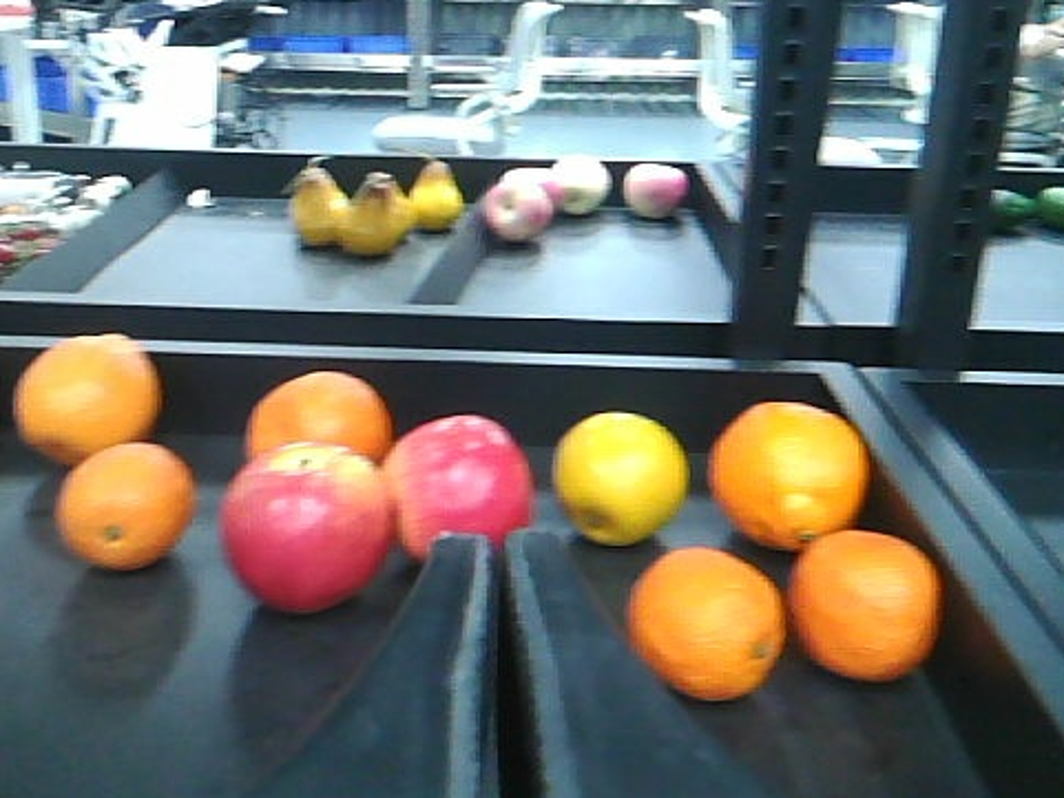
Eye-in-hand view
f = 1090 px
Input: To bring the apple @ (308, 509) to the yellow fruit @ (618, 465), should the robot move it toward the left or the right side of the image?
Output: Right
Input: Does the yellow fruit @ (618, 465) have a width larger than 13 centimetres?
Output: Nope
